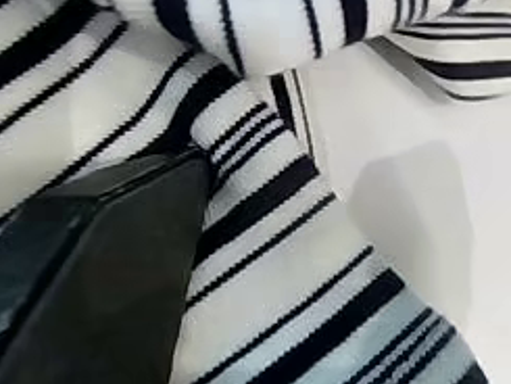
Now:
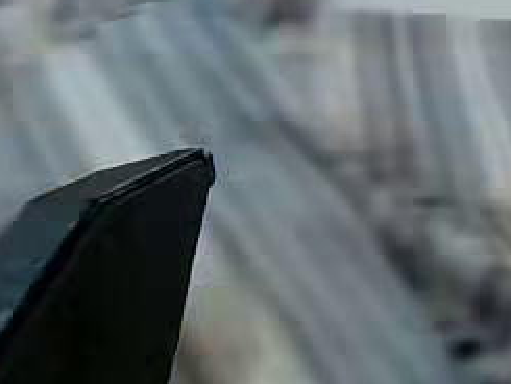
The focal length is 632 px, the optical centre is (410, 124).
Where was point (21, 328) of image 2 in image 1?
on the gripper
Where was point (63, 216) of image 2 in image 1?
on the gripper
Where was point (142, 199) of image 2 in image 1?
on the gripper
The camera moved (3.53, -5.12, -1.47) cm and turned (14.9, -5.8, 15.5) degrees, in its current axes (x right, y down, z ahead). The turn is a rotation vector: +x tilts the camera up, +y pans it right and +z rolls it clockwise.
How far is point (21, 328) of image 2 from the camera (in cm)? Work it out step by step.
In image 1: it moves with the camera, so can't triangulate
Depth by eye ≈ 5.5 cm
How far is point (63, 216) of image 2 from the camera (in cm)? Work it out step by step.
In image 1: it moves with the camera, so can't triangulate
Depth by eye ≈ 6.8 cm
